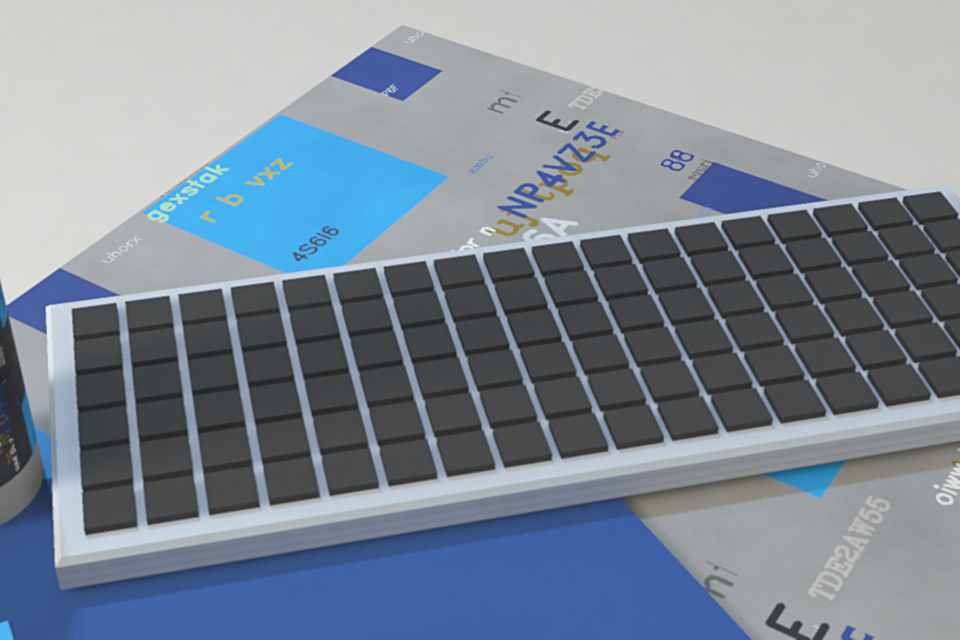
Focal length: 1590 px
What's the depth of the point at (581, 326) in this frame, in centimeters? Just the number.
56.7

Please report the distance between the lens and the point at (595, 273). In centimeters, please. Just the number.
59.2

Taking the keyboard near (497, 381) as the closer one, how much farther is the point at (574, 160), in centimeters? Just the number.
14.0

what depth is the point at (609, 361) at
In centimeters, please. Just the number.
55.2

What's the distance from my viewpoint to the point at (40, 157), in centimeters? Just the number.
201.3

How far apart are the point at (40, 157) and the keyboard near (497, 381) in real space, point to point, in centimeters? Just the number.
159.0

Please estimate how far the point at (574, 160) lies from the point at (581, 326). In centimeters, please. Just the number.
13.6

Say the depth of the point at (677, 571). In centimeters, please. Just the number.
50.0

